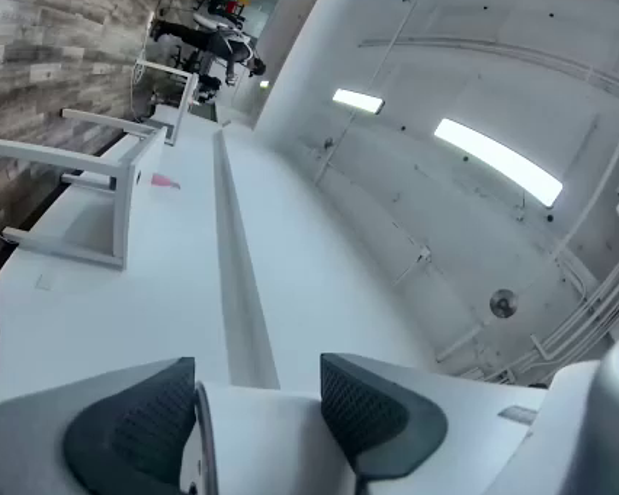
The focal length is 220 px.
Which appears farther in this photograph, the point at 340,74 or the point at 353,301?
the point at 340,74

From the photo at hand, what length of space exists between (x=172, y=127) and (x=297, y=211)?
242.0 cm

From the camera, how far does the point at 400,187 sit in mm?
2564

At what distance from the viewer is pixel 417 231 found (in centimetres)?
230.0

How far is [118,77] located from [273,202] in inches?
76.45

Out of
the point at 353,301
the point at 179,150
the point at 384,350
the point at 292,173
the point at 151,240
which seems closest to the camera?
the point at 151,240

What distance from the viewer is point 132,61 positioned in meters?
1.37

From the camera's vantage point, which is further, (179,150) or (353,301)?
(179,150)

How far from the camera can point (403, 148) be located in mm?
2624

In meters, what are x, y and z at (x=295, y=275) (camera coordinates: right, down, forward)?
(-0.082, 0.172, 1.367)

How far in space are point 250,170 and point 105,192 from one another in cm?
167.5

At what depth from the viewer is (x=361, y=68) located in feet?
11.56

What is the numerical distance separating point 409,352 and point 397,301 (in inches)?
21.41

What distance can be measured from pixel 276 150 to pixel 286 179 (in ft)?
6.11

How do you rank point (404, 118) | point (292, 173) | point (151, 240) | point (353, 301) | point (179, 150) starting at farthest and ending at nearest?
point (292, 173)
point (404, 118)
point (179, 150)
point (353, 301)
point (151, 240)

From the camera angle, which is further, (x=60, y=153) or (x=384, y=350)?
(x=384, y=350)

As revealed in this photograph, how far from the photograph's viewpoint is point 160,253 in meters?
1.03

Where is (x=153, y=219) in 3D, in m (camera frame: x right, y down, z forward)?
(-1.000, -0.190, 1.186)

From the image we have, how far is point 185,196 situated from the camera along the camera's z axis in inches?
62.57

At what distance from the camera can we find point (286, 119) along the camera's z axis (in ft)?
13.44

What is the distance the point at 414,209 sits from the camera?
2.37 metres

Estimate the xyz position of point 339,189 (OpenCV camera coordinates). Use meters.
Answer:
(0.423, -0.797, 3.052)

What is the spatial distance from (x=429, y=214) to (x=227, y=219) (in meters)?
1.97
